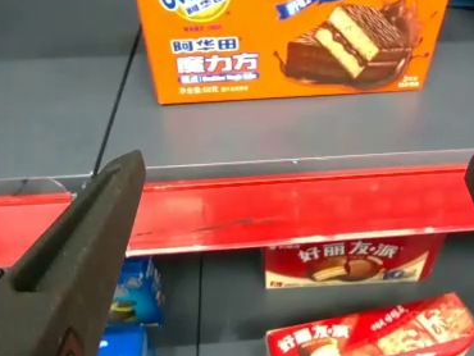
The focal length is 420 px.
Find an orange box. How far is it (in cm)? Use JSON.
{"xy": [294, 19], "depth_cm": 24.7}
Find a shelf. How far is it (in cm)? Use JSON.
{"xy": [23, 101], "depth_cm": 28.0}
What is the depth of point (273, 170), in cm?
24.5
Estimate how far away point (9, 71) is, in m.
0.308
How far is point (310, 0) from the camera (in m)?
0.241
